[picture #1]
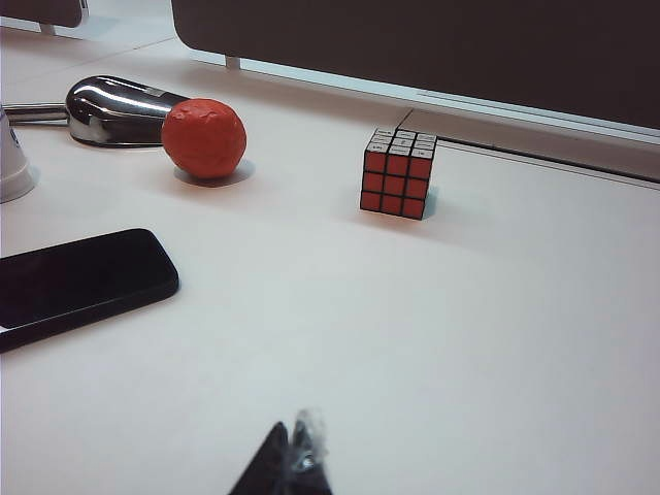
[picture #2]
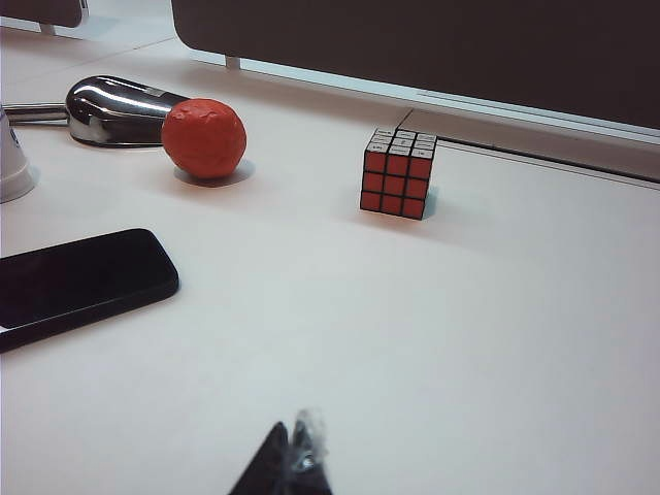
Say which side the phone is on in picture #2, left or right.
left
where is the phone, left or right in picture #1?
left
